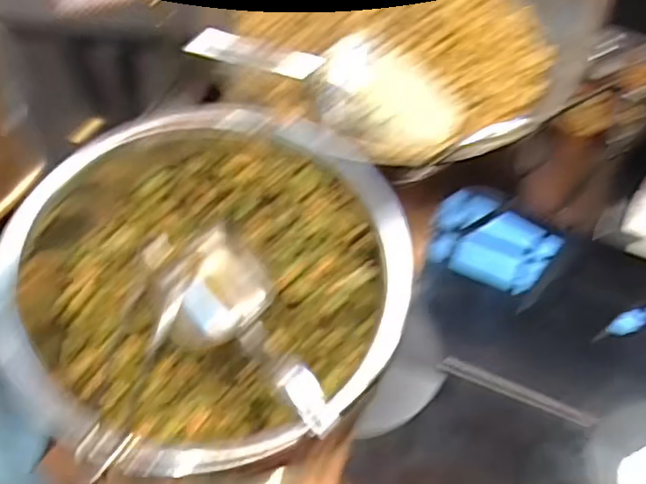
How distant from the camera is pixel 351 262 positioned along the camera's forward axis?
48.5cm

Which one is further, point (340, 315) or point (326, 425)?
point (340, 315)

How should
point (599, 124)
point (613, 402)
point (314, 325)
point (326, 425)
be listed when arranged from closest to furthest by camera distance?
1. point (326, 425)
2. point (314, 325)
3. point (599, 124)
4. point (613, 402)

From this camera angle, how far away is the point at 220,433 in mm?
451

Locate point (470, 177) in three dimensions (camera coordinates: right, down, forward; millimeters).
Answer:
(186, -81, 772)

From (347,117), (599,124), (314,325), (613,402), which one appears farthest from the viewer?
(613,402)

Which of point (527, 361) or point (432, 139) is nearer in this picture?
point (432, 139)

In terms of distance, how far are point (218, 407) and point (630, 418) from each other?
0.604m

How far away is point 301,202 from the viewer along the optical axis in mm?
496

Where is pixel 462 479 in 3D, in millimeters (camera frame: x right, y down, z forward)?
(205, 350, 908)

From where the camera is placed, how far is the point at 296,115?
1.828 ft

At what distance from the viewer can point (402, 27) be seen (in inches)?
22.07

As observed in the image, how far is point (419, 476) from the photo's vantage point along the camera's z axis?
0.914 meters

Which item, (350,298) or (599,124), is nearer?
(350,298)

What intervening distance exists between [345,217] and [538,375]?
0.528m

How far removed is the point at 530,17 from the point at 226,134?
323 mm

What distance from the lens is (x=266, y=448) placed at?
38.7 centimetres

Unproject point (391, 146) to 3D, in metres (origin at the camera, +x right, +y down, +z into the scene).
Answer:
(0.062, -0.086, 0.555)

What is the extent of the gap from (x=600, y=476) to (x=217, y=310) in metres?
0.643

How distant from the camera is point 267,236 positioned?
0.503m

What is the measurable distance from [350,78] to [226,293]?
0.682 ft

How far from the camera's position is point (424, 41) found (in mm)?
571

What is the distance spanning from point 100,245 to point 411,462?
24.00 inches
